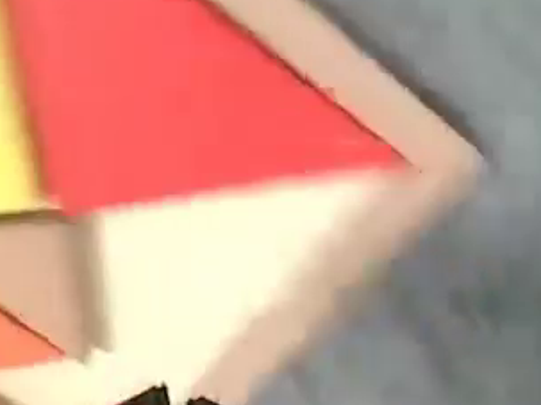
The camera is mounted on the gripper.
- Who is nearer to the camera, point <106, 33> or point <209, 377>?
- Point <106, 33>
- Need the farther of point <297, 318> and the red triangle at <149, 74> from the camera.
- Point <297, 318>
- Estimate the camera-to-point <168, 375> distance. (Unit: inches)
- 7.3 in
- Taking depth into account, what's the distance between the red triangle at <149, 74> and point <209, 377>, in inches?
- 2.9 in
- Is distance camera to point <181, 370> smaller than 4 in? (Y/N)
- N
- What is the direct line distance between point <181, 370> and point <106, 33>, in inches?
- 3.1 in
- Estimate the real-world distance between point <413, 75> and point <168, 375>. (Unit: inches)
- 3.4 in
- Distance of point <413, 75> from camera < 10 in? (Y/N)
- Y
